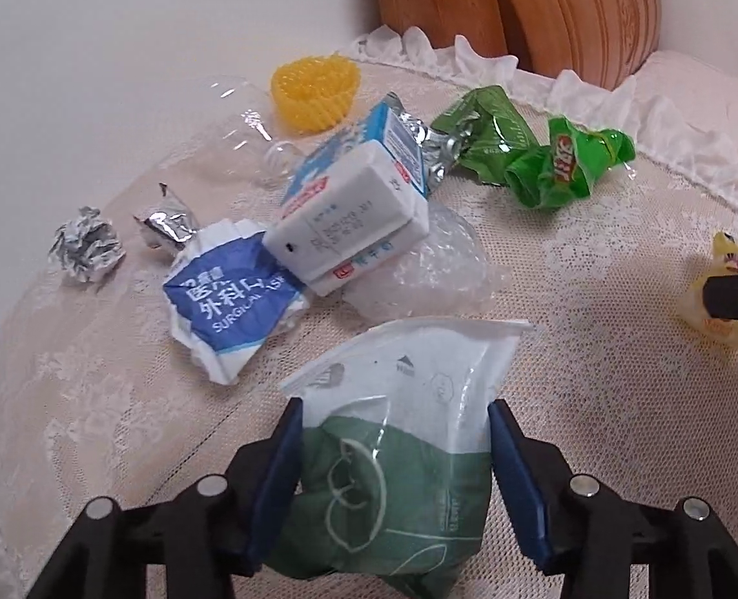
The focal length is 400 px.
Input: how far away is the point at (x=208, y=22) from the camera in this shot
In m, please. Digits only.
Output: 0.310
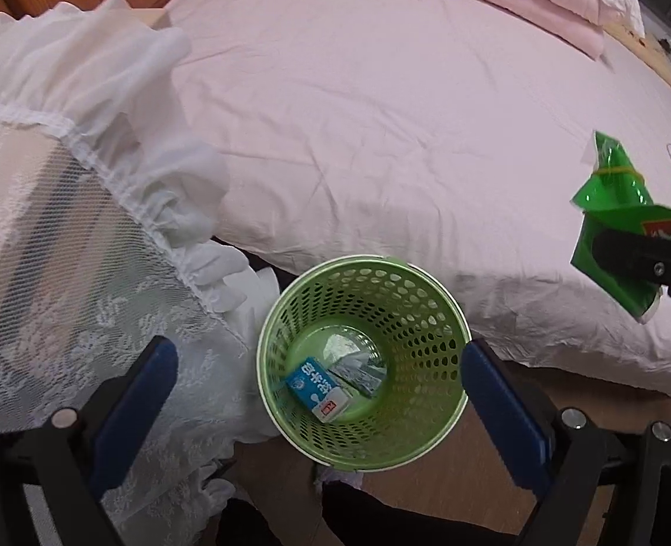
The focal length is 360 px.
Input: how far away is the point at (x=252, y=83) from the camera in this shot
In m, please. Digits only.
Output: 0.547
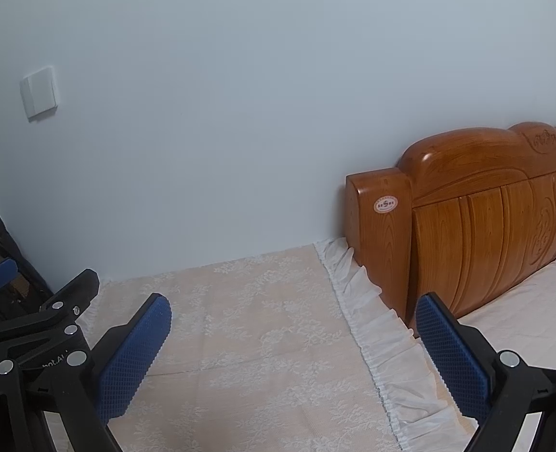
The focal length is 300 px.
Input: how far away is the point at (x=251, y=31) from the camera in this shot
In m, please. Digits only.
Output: 0.463
